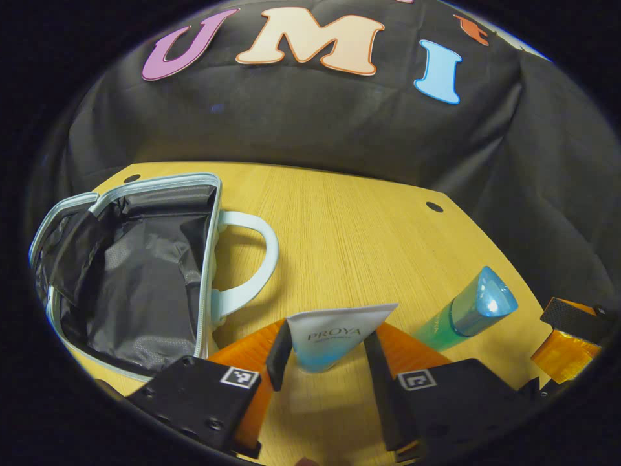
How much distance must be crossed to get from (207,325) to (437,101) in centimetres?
71.4

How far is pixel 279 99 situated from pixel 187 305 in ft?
1.670

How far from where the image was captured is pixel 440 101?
1.275 feet

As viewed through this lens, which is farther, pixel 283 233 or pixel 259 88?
pixel 259 88

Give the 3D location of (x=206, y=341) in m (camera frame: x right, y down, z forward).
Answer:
(-0.078, 0.087, 0.116)

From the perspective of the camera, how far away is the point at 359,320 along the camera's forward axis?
0.095 metres

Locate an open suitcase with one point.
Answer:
(133, 278)

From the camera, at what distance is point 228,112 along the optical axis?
41.7cm

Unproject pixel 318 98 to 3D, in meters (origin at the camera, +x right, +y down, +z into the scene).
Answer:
(0.008, -0.376, 0.407)

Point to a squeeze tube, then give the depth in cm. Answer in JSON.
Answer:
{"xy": [333, 333], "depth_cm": 9.9}

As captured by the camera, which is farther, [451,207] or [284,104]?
[451,207]

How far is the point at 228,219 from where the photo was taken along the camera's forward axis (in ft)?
0.766

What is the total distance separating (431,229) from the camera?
390mm

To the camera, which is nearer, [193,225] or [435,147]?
[193,225]

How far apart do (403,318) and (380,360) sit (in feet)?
0.490

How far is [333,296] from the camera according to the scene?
226mm

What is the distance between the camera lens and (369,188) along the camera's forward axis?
0.512 m

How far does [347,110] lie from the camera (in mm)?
433

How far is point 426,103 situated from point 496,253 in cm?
49.6
